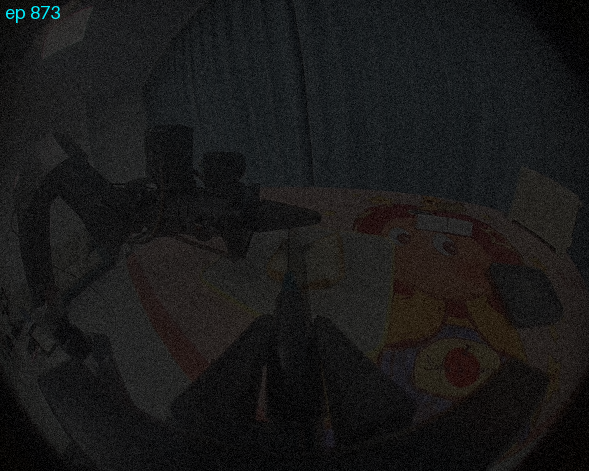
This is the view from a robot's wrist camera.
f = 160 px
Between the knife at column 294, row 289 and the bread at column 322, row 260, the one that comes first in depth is the knife.
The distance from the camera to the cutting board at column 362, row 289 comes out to 169 millimeters.
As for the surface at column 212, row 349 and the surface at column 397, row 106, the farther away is the surface at column 397, row 106.
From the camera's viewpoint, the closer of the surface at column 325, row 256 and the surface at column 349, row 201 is the surface at column 325, row 256.
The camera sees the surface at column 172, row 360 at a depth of 113 millimeters.
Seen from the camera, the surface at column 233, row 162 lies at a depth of 141 millimeters.
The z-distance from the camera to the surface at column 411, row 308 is 135 millimeters.
